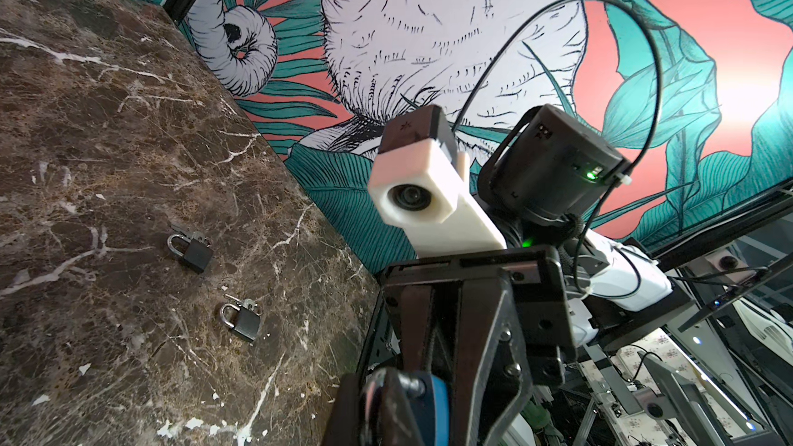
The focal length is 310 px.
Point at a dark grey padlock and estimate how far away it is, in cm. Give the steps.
Location: (195, 257)
Edge pixels: (177, 233), (207, 264)
Size in pixels = sqrt((207 - 177)**2 + (264 - 233)**2) = 43 px
Real size ~ 4.9 cm
Distance from the camera = focal length * real size / size in pixels = 310 * 4.9 / 43 = 35.3 cm
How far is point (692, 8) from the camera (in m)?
0.505
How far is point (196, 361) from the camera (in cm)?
31.1
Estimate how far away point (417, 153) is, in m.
0.131
